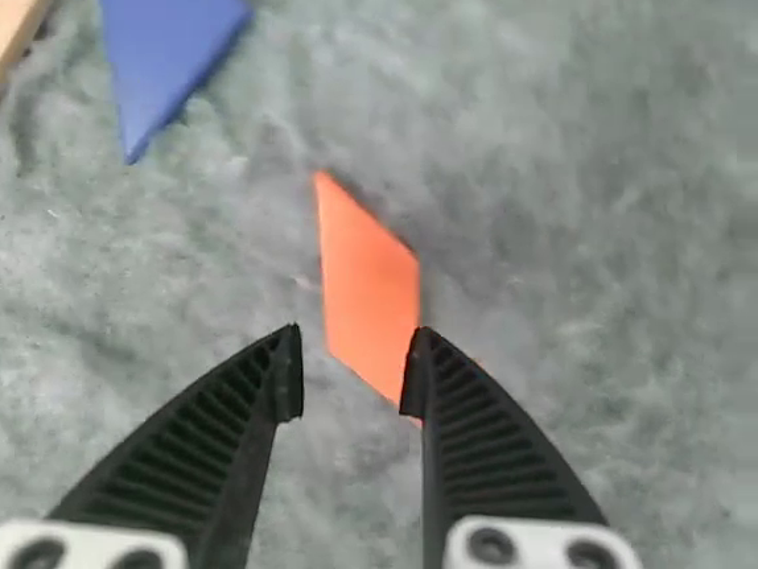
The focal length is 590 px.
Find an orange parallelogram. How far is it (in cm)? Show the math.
Position in the image: (369, 284)
Edges: (323, 291), (420, 283)
Apparent size = sqrt((420 - 323)^2 + (291 - 283)^2) = 97 px
Physical size ≈ 2.6 cm
Distance = focal length * physical size / apparent size = 590 * 2.6 / 97 = 15.8 cm
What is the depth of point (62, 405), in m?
0.168
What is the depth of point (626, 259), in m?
0.169
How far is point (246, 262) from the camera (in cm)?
16.1
